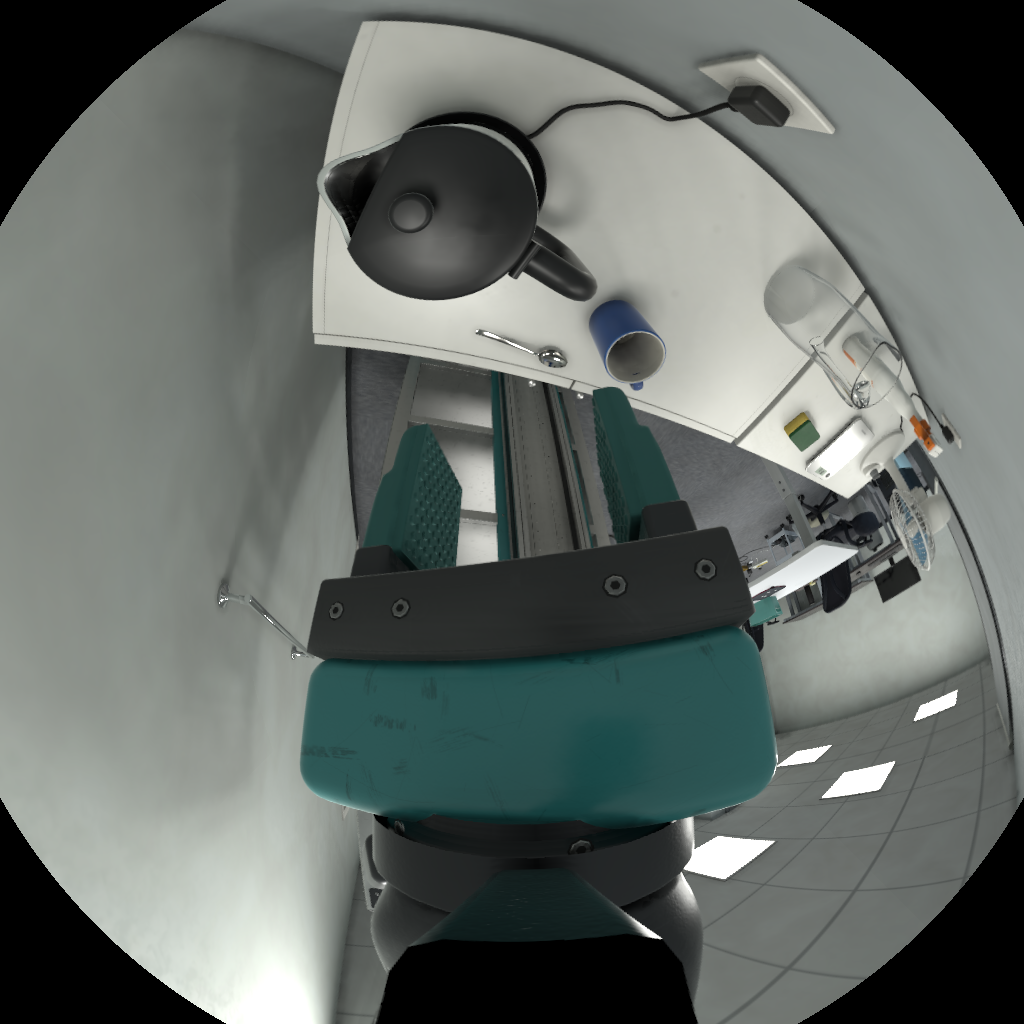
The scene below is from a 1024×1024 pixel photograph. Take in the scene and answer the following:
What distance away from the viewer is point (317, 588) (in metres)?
1.300

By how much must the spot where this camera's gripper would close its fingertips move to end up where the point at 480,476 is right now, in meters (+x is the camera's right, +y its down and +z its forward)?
(-0.094, -0.077, 0.885)

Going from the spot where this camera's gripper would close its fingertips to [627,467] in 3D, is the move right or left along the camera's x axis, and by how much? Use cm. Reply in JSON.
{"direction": "right", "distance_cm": 2.7}

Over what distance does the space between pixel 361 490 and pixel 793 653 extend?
6.926m

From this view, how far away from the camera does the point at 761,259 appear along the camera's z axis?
31.6 cm

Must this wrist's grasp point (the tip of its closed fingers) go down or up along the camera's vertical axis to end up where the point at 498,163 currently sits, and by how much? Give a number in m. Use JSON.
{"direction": "up", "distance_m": 0.162}

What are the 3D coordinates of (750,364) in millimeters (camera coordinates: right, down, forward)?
(411, -254, 476)

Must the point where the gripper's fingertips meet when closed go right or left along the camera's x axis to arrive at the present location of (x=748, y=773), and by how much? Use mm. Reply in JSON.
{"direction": "right", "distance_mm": 34}

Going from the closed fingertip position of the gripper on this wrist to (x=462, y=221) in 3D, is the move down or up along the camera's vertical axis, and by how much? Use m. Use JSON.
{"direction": "up", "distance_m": 0.139}

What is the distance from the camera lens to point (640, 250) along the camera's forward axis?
1.102 feet

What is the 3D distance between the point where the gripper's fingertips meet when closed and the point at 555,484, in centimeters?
72.6

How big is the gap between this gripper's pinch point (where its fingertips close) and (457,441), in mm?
787

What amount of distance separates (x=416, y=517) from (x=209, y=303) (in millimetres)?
535

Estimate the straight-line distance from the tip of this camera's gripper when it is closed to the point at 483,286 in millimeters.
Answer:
136

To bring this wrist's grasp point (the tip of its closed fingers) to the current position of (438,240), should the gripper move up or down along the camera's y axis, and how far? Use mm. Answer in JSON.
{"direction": "up", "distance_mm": 132}

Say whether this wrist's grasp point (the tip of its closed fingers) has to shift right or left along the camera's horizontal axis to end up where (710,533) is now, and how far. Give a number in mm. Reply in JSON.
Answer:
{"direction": "right", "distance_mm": 37}

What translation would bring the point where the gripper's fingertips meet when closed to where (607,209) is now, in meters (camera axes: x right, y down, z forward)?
(0.108, -0.325, 0.164)

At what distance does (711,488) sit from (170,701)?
9.286ft

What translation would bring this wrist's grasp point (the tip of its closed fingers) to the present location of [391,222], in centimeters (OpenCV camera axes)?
(-6.6, -12.6, 0.4)

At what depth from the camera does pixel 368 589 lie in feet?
0.243
